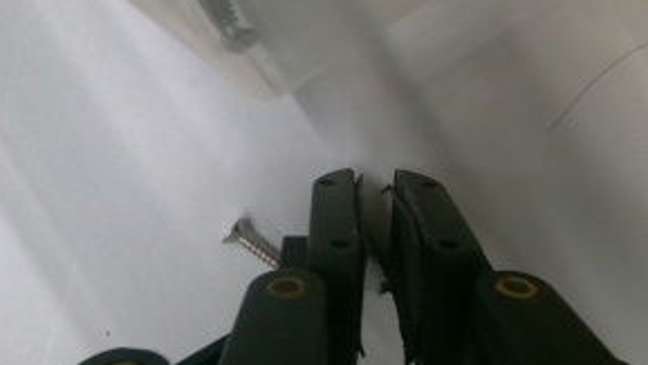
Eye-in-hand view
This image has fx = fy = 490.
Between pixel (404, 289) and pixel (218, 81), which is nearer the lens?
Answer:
pixel (404, 289)
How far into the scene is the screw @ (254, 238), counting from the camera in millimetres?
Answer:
109
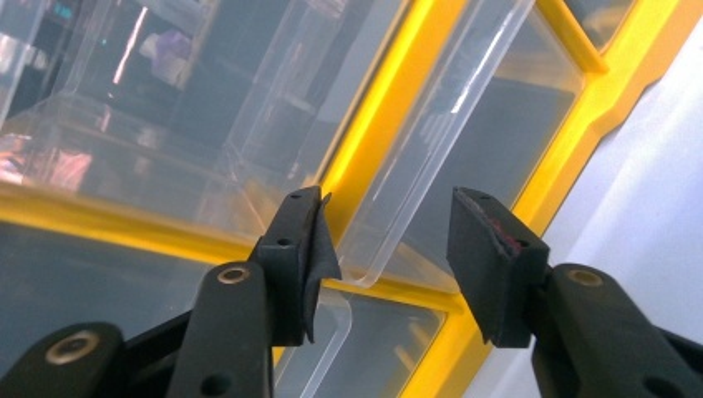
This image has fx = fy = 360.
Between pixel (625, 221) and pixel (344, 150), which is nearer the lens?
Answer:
pixel (344, 150)
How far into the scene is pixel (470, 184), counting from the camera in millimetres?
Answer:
148
